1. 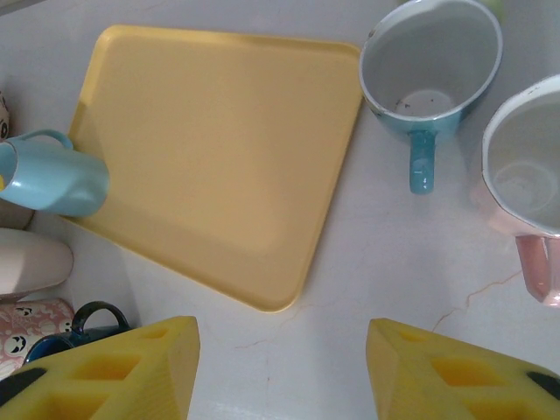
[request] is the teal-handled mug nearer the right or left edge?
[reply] left
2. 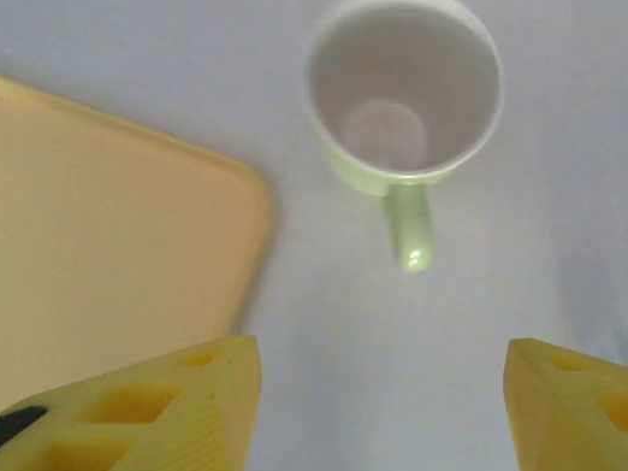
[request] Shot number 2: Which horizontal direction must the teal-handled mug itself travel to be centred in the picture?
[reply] left
